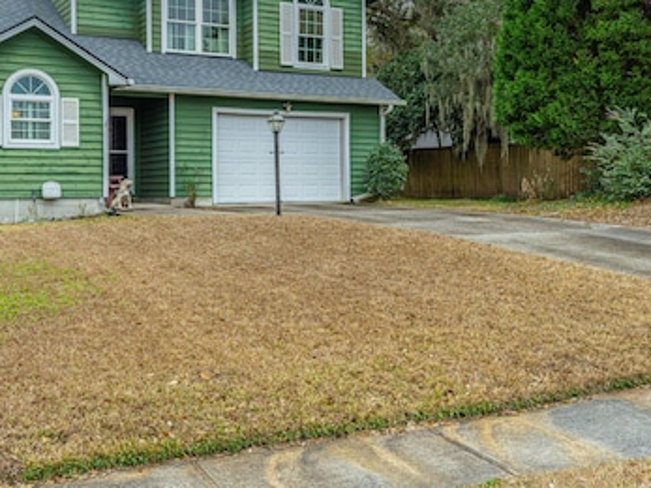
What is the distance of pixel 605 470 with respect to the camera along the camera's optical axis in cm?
379

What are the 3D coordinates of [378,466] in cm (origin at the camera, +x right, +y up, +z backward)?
(26, -112, -394)

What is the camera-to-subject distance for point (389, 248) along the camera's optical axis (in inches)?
355

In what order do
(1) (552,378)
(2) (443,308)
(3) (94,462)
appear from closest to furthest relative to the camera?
(3) (94,462) → (1) (552,378) → (2) (443,308)

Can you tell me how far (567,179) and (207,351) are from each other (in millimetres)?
14642

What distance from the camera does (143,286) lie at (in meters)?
7.21

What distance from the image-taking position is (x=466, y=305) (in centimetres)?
678

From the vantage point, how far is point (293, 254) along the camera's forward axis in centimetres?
865

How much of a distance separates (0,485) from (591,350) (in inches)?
163

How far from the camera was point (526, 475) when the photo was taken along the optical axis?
150 inches

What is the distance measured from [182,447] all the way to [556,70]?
41.9ft

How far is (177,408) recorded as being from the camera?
14.7 feet

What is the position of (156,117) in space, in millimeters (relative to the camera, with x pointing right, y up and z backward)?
(-3641, 2729, -15864)

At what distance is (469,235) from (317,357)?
5945 mm

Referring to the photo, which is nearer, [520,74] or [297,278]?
[297,278]

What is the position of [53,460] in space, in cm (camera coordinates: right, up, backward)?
(-137, -109, -377)

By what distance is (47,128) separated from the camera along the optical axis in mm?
12794

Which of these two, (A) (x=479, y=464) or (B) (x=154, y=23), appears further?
(B) (x=154, y=23)

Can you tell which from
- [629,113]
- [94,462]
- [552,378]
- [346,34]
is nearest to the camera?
[94,462]

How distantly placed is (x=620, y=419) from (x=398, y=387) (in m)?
1.31

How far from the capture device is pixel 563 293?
7.23 m

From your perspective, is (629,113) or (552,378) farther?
(629,113)

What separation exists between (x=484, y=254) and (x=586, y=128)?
22.6 ft
